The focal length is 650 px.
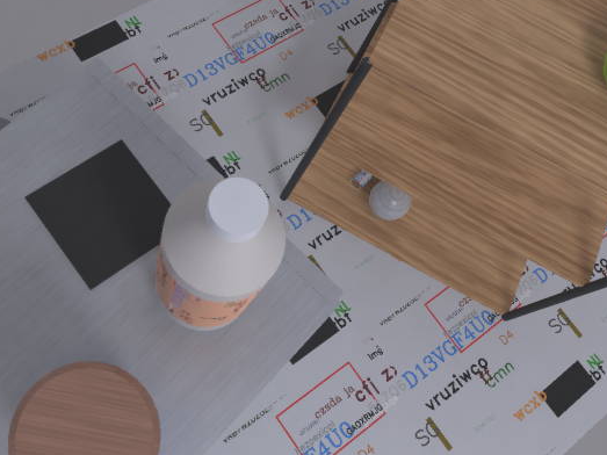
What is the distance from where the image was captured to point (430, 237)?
951 millimetres

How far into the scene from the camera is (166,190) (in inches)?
18.75

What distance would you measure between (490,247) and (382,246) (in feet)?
0.53

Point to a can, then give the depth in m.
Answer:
(84, 439), 0.309 m

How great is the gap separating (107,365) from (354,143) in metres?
0.50

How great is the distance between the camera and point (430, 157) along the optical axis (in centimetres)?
79.2

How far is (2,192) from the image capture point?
17.50 inches

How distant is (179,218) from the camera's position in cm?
34.6

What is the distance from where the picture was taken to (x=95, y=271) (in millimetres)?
442

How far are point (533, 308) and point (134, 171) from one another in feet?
1.97

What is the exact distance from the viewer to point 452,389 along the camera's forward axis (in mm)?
893

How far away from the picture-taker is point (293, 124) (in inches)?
37.85

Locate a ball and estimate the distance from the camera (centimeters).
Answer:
(389, 201), 89.4 centimeters

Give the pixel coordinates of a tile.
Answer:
[102,212]

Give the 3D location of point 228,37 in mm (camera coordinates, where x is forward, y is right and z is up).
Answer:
(982, -115, 289)

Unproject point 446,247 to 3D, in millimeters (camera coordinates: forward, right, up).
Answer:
(952, 200, -29)
